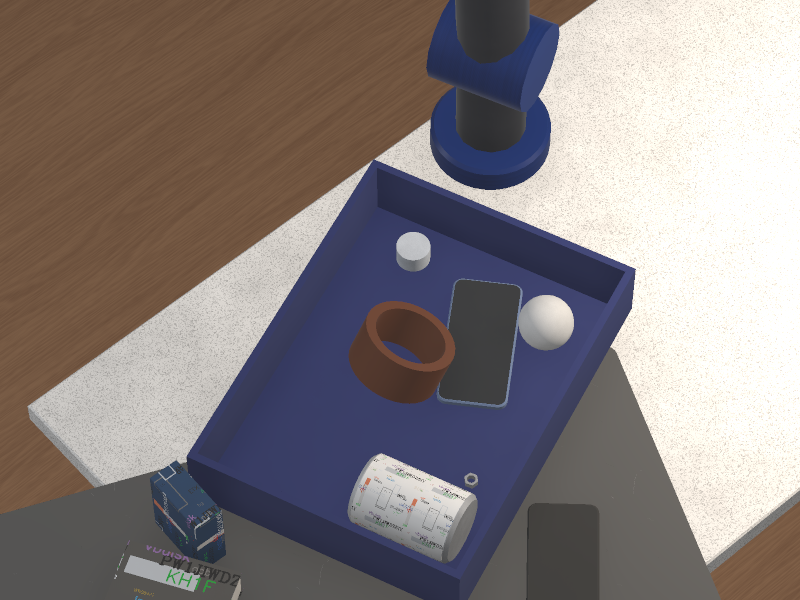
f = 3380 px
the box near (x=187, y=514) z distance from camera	3.26 m
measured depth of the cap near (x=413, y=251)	3.51 m
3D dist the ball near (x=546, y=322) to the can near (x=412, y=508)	0.26 m
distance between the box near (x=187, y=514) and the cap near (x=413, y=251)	0.42 m
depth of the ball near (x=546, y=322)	3.42 m
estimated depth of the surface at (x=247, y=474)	3.39 m
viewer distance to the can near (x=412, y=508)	3.29 m
